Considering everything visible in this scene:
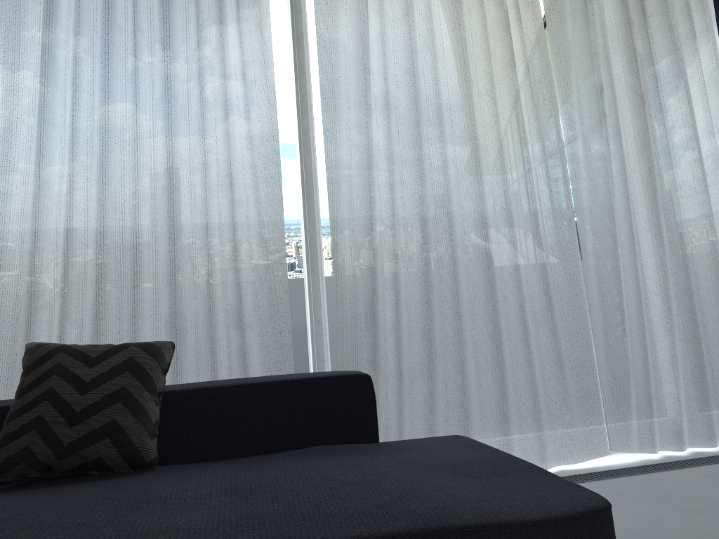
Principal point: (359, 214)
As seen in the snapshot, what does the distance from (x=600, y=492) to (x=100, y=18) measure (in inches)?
105

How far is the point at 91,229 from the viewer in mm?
2449

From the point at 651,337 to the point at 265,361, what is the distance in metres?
1.71

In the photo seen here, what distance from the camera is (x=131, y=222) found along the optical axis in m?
2.46

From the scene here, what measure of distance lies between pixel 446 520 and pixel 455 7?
2.33 m

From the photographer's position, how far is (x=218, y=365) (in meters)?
2.41

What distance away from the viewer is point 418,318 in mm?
2562

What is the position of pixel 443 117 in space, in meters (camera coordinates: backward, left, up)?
(-2.75, -0.37, 0.43)

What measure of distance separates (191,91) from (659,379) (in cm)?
240

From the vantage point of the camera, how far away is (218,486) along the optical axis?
1.27 m

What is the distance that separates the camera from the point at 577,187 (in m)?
2.81

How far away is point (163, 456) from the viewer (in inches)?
68.0

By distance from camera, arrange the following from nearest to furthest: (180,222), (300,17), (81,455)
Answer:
(81,455) → (180,222) → (300,17)

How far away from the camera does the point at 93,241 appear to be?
242 centimetres

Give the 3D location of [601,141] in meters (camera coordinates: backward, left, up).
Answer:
(-2.84, -1.11, 0.33)

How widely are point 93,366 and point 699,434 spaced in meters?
2.49

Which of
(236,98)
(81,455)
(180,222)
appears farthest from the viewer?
(236,98)

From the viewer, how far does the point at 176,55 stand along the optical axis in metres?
2.62

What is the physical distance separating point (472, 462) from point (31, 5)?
8.04ft

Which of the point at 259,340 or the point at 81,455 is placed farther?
the point at 259,340

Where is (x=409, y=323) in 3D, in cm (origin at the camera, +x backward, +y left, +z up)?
(-258, -21, -46)

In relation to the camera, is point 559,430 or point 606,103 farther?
point 606,103

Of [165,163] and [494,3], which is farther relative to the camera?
[494,3]
